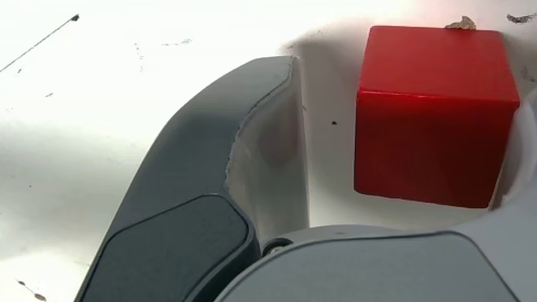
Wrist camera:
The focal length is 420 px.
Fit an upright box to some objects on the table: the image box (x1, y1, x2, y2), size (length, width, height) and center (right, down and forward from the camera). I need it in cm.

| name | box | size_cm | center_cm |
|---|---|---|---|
| red cube | [355, 26, 520, 208] | [3.9, 3.5, 4.4] | [4.8, -1.3, 12.6] |

